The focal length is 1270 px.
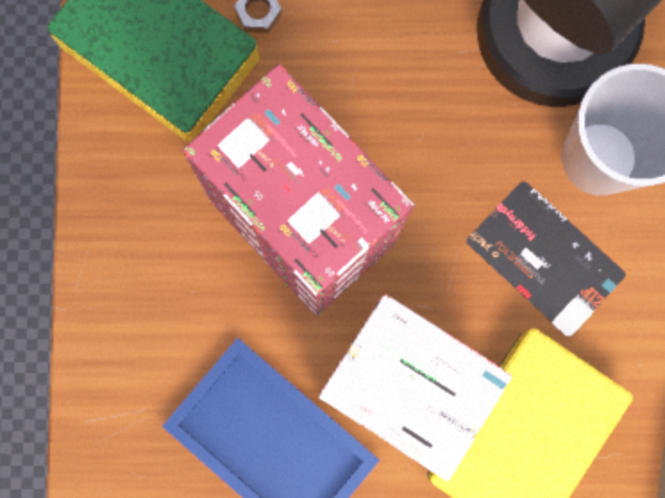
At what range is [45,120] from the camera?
148.1 cm

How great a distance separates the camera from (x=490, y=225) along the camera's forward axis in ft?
2.59

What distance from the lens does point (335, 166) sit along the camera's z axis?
0.61m

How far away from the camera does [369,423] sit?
0.66 meters

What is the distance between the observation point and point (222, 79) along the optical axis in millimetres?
759

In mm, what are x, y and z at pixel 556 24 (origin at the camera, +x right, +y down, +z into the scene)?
(118, -119, 669)

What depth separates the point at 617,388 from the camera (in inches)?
29.36

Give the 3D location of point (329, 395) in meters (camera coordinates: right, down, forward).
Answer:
(-0.002, 0.076, 0.662)

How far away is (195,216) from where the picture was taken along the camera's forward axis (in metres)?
0.79

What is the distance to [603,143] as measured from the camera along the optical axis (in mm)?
793

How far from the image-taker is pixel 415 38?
80.3cm
